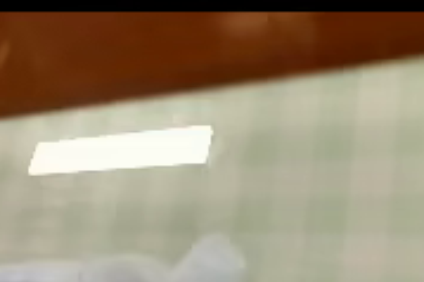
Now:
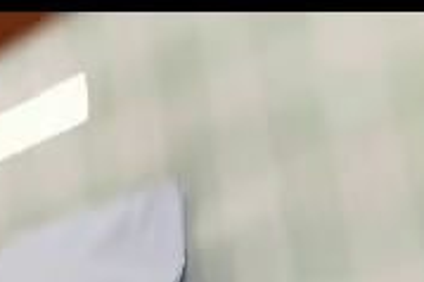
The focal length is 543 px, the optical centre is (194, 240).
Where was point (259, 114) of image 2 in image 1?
out of view
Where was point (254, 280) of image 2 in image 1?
out of view
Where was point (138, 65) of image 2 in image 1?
[379, 100]
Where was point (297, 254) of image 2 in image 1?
out of view
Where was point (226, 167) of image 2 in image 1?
out of view
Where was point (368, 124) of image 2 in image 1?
out of view
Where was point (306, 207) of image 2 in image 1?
out of view
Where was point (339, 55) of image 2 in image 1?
out of view
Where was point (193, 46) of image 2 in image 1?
out of view
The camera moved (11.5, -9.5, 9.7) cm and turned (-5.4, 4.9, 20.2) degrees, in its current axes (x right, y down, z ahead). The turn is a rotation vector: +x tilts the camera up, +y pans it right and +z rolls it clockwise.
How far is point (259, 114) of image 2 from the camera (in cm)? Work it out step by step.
Match in image 1: out of view, so can't triangulate
Depth by eye ≈ 38.2 cm
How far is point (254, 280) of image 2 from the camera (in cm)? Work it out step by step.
Match in image 1: out of view, so can't triangulate
Depth by eye ≈ 36.5 cm
